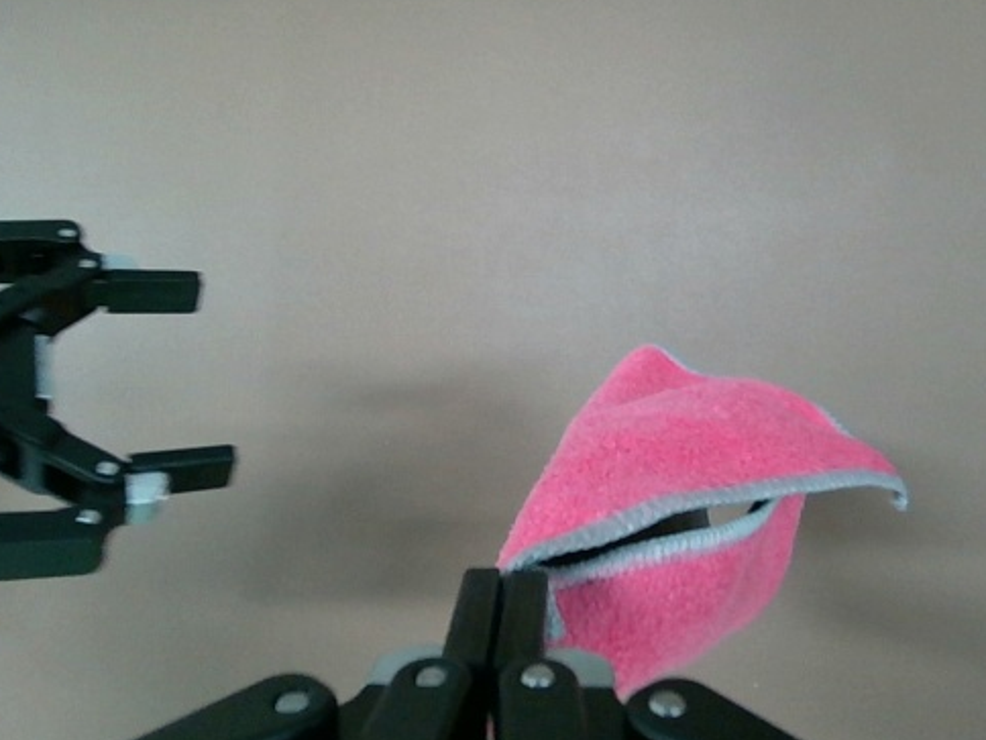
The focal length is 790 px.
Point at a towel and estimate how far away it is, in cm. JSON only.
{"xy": [652, 577], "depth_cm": 17.7}
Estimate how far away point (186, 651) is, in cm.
62.9
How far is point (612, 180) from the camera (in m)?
0.55
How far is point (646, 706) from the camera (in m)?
0.11
